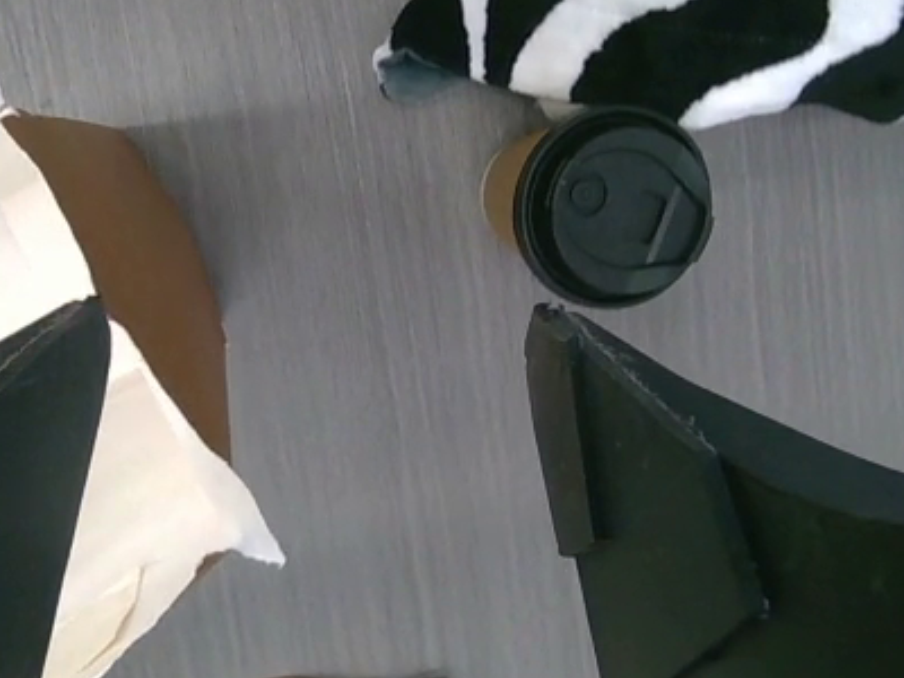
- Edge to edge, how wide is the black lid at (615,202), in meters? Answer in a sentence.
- The real-world width of the black lid at (615,202) is close to 0.082 m.
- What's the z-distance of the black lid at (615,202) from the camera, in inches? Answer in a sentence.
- Along the camera's viewing axis, the black lid at (615,202) is 14.6 in out.
